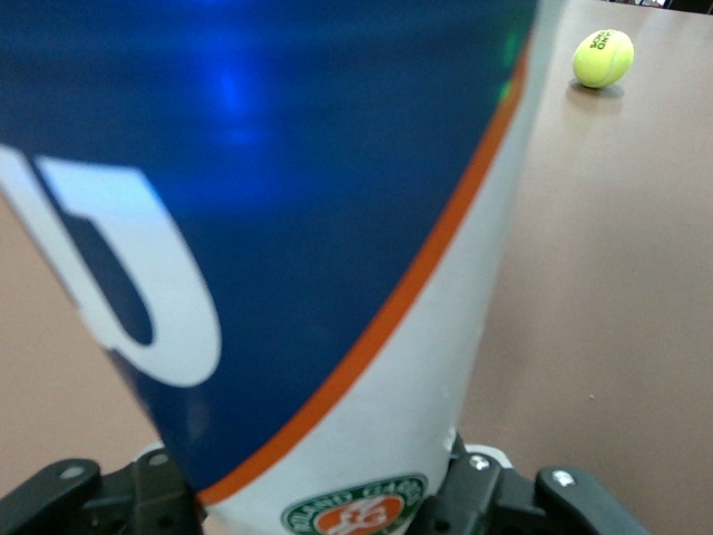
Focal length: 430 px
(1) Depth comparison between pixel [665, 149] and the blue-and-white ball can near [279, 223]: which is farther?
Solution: pixel [665, 149]
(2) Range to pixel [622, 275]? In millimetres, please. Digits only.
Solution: 314
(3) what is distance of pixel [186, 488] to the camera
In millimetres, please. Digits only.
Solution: 94
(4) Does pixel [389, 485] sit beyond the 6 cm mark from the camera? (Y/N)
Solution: Y
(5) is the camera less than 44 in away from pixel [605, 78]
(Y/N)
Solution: Y
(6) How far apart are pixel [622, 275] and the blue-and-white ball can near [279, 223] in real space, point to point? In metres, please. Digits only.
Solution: 0.335
